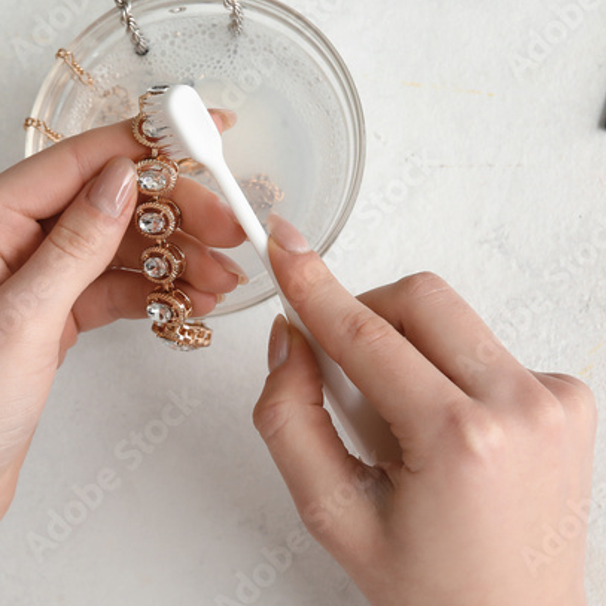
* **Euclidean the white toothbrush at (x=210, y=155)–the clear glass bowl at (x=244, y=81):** 67mm.
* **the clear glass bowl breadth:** 99mm.
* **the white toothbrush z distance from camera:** 322mm.
